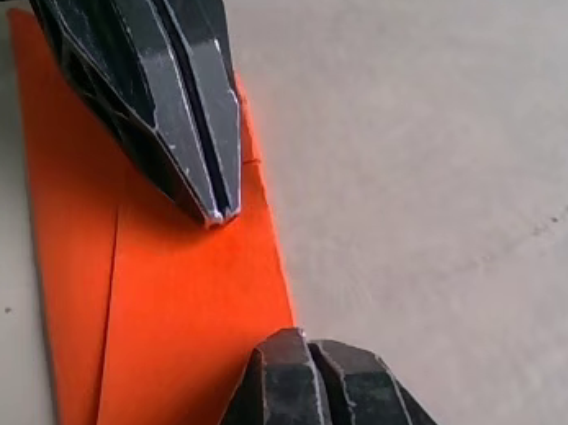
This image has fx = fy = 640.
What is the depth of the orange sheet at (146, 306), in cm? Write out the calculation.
Actual span: about 4.2 cm
Edges: (44, 320), (286, 288)
Span in pixels = sqrt((286 - 44)^2 + (320 - 288)^2) = 244 px
Distance = focal length * actual span / span in pixels = 640 * 4.2 / 244 = 11.0 cm
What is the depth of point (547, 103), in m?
0.128
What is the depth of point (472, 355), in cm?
10.2
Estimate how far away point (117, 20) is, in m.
0.109
